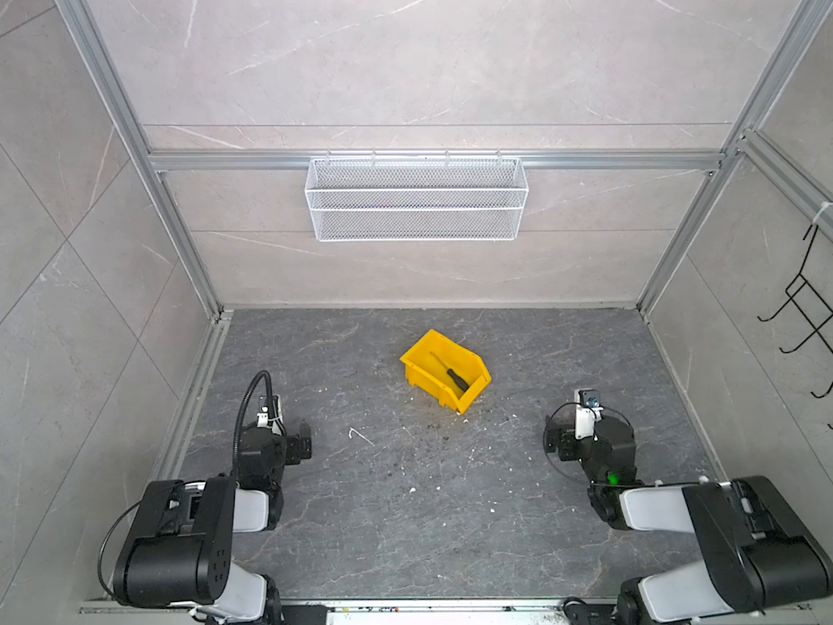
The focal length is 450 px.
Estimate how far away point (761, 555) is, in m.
0.45
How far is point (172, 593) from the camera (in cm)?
44.0
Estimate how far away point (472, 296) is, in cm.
126.5
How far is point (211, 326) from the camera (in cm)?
126.0
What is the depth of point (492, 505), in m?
0.89
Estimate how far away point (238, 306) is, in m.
1.26
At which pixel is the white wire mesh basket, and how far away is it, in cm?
(335, 188), 94.2 cm
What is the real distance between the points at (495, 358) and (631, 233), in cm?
44.9
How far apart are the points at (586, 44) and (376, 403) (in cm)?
80.5
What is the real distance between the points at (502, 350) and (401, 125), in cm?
56.9
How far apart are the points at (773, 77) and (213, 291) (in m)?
1.30
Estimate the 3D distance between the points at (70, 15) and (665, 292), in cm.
138.5
